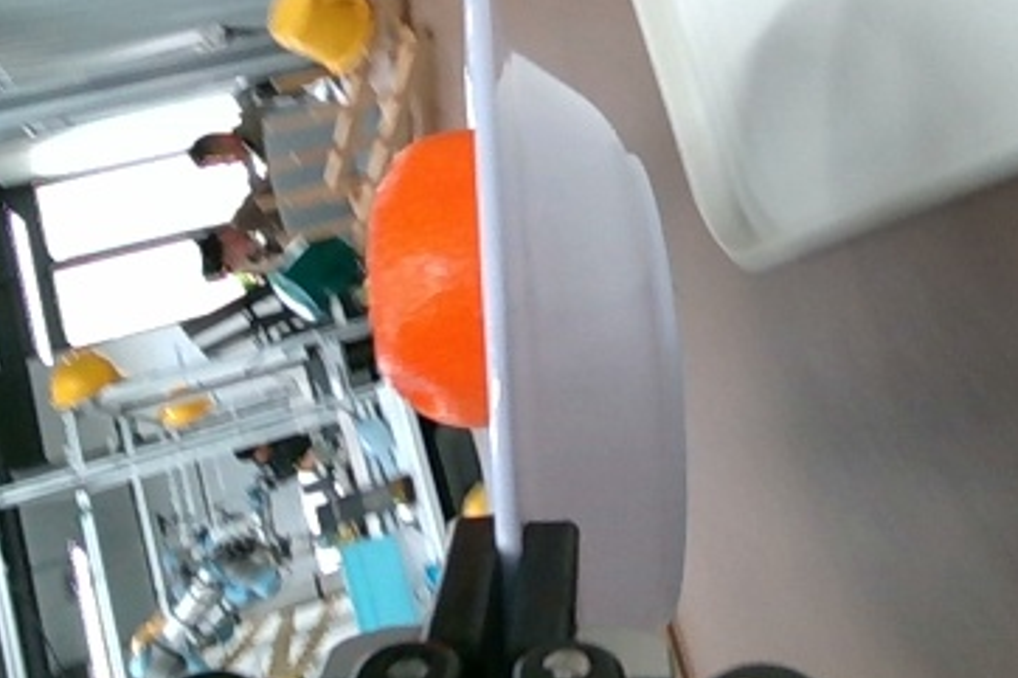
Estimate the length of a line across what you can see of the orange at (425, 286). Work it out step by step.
Physical size ~ 5.9 cm
Edge pixels: (418, 143), (432, 421)
Size in pixels = sqrt((432 - 418)**2 + (421 - 143)**2) = 278 px
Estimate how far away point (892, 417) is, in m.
0.353
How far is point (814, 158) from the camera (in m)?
0.356
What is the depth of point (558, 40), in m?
0.604
